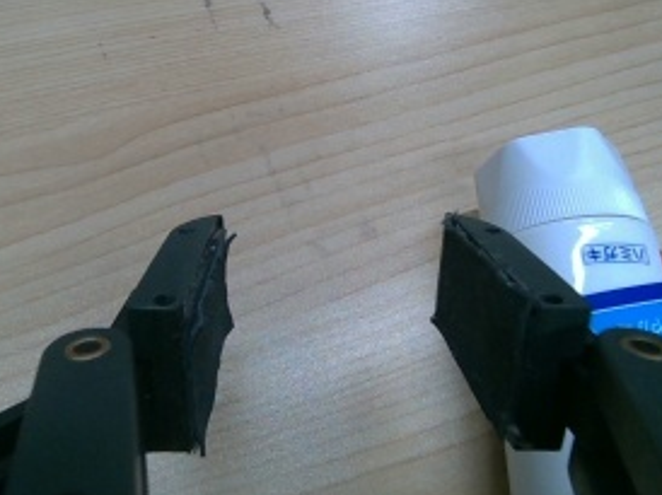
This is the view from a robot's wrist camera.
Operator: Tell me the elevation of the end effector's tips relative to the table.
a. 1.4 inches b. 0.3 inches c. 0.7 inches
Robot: a
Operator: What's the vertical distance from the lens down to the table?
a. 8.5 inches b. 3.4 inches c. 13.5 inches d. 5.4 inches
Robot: d
